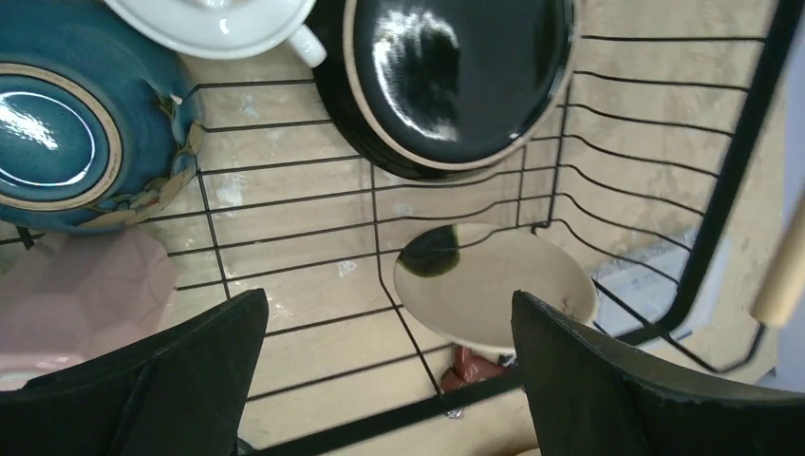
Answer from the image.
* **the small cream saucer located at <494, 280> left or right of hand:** right
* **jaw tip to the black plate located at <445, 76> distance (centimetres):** 17.6
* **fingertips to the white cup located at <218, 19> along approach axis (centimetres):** 11.6
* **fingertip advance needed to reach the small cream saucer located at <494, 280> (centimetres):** 11.0
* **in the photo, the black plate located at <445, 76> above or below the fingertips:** above
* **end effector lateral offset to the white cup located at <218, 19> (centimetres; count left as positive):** 8.0
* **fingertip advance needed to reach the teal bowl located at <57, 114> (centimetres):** 6.4
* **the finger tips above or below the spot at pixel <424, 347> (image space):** above
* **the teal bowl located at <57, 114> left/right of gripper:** left
